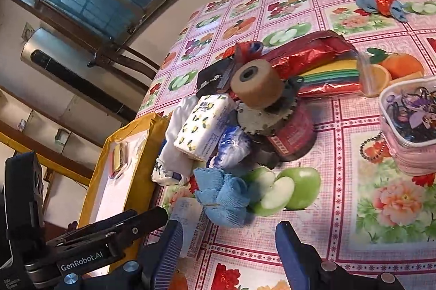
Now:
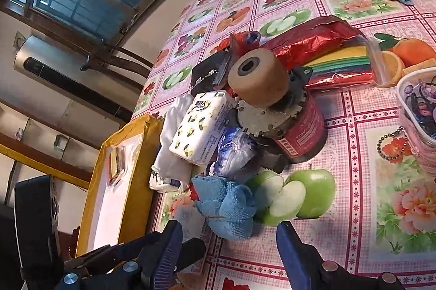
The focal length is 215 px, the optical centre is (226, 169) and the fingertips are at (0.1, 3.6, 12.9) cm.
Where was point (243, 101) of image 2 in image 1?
[243, 104]
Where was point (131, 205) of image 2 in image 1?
[132, 198]
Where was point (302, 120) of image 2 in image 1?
[292, 122]
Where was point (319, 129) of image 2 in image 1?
[308, 132]
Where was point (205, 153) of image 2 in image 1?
[207, 149]
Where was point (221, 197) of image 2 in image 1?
[219, 186]
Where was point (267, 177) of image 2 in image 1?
[261, 173]
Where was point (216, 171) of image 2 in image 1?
[215, 164]
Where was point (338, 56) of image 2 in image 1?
[330, 68]
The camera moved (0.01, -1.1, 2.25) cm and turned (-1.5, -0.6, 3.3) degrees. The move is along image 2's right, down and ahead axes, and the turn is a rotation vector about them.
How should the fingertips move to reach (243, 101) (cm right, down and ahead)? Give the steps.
In image 1: (243, 104)
Lens distortion: small
With the camera's turn undone = (243, 104) rotated by (1.5, 0.6, -3.3) degrees = (241, 97)
Parallax in y = 97 - 101 = -4 px, too small to triangulate
Depth by eye ≈ 16.7 cm
Right of the camera ≈ 1.3 cm
Down from the camera ≈ -5.5 cm
From the fingertips = (right, down, depth) - fingertips = (1.3, -5.5, 16.7) - (0.1, 3.6, 12.9) = (1.2, -9.1, 3.8) cm
Between the fingers? no
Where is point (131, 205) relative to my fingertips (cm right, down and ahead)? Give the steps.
In image 1: (132, 198)
Lens distortion: small
With the camera's turn undone = (132, 198) rotated by (1.5, 0.6, -3.3) degrees = (137, 197)
Parallax in y = 197 - 205 = -8 px, too small to triangulate
Depth by eye ≈ 26.3 cm
Right of the camera ≈ -12.8 cm
Down from the camera ≈ 4.8 cm
From the fingertips = (right, down, depth) - fingertips = (-12.8, 4.8, 26.3) - (0.1, 3.6, 12.9) = (-12.9, 1.2, 13.4) cm
Between the fingers? no
